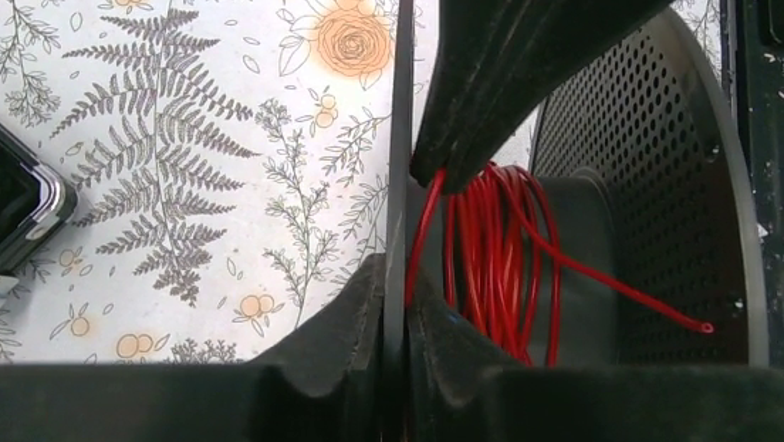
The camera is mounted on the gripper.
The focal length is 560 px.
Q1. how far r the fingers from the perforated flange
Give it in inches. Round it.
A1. 3 in

